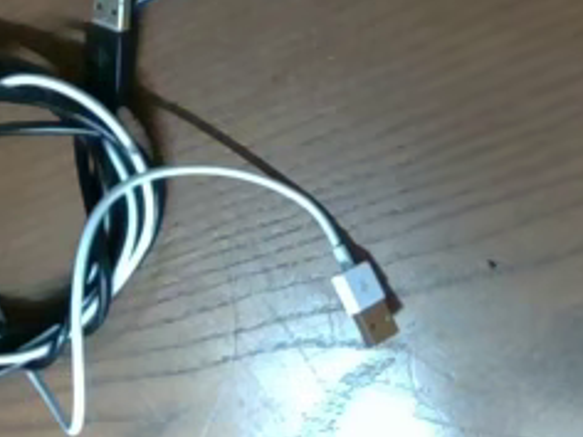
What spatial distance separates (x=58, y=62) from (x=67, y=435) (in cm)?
14.2

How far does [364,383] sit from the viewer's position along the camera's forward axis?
278 mm

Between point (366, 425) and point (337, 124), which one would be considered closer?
point (337, 124)

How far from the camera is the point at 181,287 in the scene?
0.279 m

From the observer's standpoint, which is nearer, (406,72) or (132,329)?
(406,72)

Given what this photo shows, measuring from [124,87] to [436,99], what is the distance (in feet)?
0.326

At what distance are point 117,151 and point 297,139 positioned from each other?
2.30 inches

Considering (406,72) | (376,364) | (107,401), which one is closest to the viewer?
(406,72)

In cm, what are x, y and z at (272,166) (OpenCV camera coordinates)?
(-0.6, -1.7, 26.2)

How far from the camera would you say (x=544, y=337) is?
263 millimetres

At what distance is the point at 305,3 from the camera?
0.810 feet

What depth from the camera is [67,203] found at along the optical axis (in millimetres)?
278

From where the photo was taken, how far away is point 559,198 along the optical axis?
25.0cm

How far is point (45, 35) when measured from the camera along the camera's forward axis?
0.861 feet

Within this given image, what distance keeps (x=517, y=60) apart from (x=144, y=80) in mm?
117

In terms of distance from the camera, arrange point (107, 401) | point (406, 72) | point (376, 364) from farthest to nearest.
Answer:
point (107, 401)
point (376, 364)
point (406, 72)

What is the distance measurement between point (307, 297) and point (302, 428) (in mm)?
50

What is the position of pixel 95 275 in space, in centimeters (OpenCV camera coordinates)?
(-6.7, 1.9, 26.8)

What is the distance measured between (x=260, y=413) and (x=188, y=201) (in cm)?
8.1

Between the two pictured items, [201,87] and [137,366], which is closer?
[201,87]

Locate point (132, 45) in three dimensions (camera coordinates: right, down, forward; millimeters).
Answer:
(-52, -56, 258)

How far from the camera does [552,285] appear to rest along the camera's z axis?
258 mm

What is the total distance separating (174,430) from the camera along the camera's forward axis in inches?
11.61
